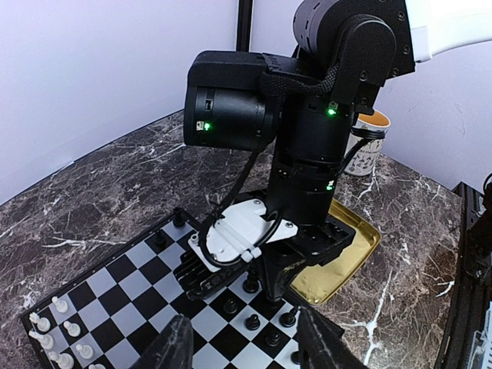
whats the distance gripper tips -> the black pawn at (251, 323)
A. 10.9 cm B. 18.8 cm

B.

do i go right to grab the gold tray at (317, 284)?
A. Yes B. No

A.

Determine whether the board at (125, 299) is within 40 cm of the end-effector fingertips.
A. Yes B. No

A.

Is the gold tray beyond where the jaws end up after a 30 cm advance along their pointing direction?
A. No B. Yes

A.

